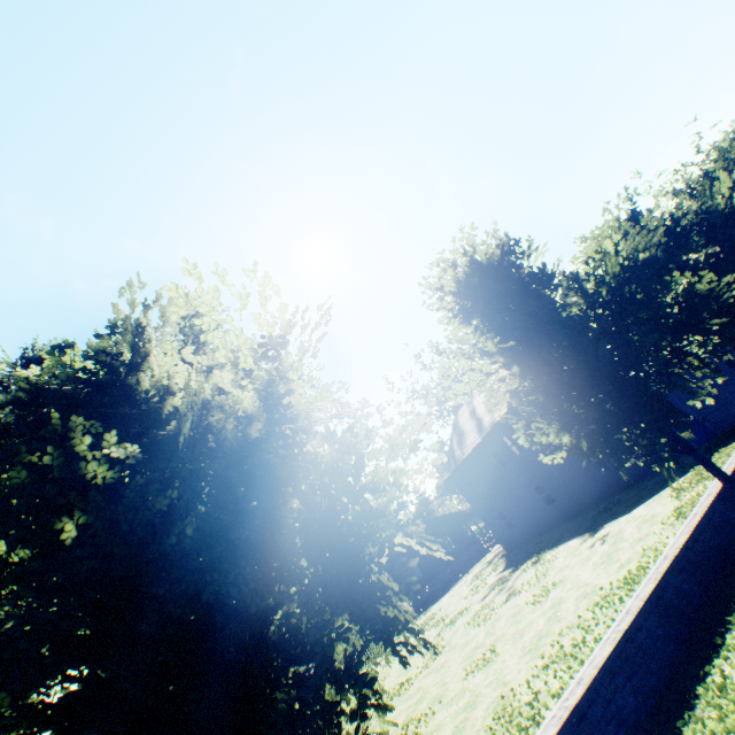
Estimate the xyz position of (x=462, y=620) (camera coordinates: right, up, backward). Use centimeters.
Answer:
(467, -1248, -1811)

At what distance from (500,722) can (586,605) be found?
3.92 metres

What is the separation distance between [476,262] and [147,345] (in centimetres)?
583

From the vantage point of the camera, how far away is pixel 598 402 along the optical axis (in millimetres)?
6289

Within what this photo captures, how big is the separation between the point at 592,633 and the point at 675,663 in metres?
2.98

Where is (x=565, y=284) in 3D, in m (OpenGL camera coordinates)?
(4.25, 1.78, -7.88)

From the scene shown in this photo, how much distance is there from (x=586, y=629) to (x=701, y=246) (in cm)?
1006

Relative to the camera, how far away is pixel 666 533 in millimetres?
10203

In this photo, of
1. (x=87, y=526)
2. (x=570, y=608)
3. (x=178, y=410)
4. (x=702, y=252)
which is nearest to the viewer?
(x=87, y=526)

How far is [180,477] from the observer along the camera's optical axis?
382 centimetres

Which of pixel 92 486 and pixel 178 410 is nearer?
pixel 92 486

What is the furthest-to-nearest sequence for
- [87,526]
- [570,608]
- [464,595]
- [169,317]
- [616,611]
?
[464,595], [570,608], [616,611], [169,317], [87,526]

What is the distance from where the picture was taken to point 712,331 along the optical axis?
6.00 meters

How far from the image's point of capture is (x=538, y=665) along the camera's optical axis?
8.63 m

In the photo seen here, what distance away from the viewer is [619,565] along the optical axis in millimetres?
10516

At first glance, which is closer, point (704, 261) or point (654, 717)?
point (654, 717)

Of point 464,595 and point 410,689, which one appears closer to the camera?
point 410,689

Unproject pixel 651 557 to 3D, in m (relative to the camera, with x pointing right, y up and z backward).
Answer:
(7.35, -4.92, -9.51)

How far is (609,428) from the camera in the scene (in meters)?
5.96

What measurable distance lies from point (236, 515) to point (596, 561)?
13.9m

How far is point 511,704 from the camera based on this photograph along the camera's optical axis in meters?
7.87

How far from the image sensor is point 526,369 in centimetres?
649

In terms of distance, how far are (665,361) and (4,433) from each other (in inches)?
843
